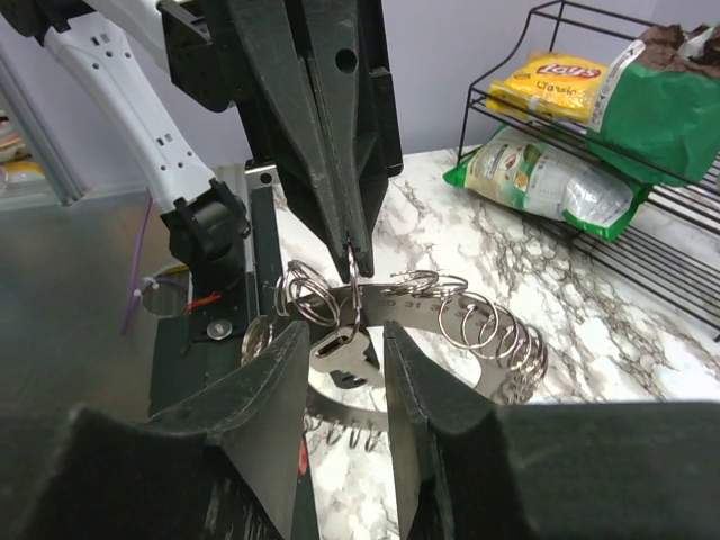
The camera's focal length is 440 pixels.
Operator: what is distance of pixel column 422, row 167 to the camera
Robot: About 0.791 m from the camera.
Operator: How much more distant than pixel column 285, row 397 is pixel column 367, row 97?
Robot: Estimated 0.093 m.
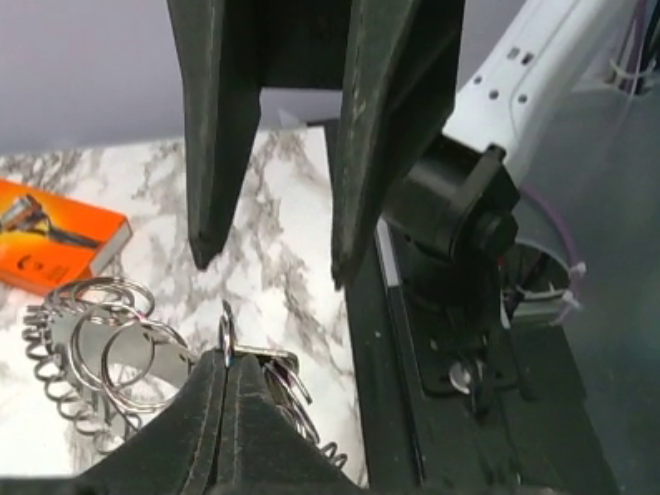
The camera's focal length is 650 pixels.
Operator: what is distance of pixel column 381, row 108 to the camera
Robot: About 0.145 m from the camera.
